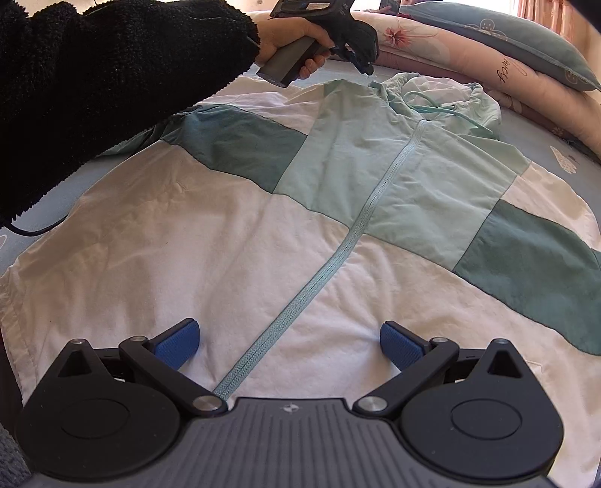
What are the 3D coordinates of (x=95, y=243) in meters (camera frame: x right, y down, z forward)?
(-0.171, -0.014, 0.204)

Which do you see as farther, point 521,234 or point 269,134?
point 269,134

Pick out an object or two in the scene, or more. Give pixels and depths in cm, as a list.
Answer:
- zip (326, 270): 17.7 cm
- jacket (338, 210): 21.3 cm

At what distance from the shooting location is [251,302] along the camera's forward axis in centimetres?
16.2

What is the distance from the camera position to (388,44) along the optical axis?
630 millimetres

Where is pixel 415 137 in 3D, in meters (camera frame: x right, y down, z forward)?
(0.151, -0.147, 0.291)

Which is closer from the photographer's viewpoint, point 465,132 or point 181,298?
point 181,298

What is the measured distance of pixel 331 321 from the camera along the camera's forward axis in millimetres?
153

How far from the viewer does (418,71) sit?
65.2 centimetres

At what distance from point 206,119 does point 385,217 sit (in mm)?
255

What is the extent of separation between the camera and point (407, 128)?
30.3cm

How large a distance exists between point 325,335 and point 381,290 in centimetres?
4.7

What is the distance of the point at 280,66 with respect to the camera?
0.265m

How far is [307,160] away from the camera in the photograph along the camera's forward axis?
264 millimetres

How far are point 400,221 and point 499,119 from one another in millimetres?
303

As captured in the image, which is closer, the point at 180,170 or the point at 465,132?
the point at 180,170

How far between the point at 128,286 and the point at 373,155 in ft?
0.826

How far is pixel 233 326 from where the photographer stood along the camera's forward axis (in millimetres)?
152
